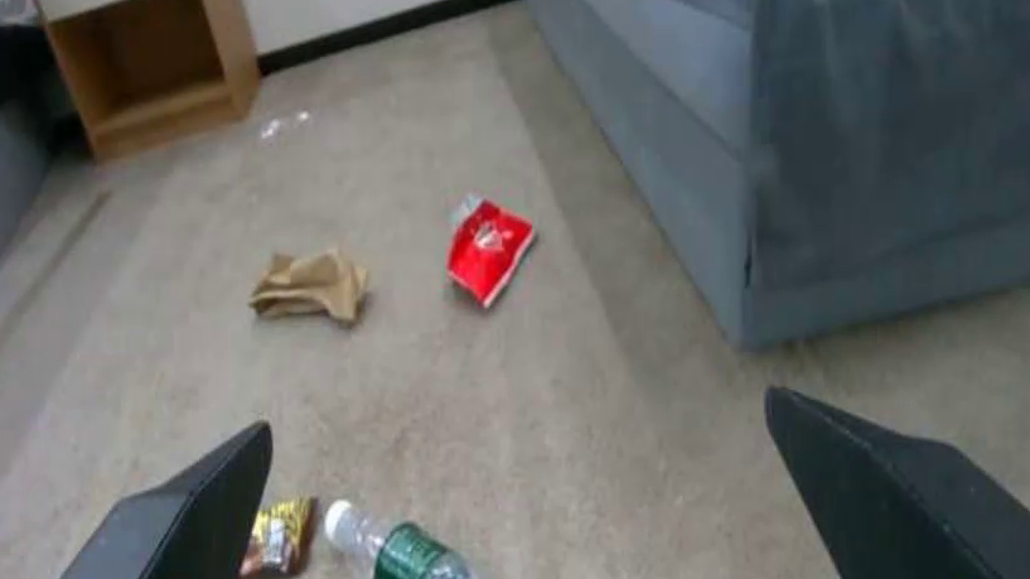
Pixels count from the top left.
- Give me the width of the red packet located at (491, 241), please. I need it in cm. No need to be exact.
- 9 cm
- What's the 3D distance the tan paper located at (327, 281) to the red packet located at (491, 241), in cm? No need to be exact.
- 23 cm
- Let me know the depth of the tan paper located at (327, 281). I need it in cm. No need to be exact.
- 86 cm
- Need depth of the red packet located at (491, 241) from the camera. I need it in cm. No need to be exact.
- 86 cm
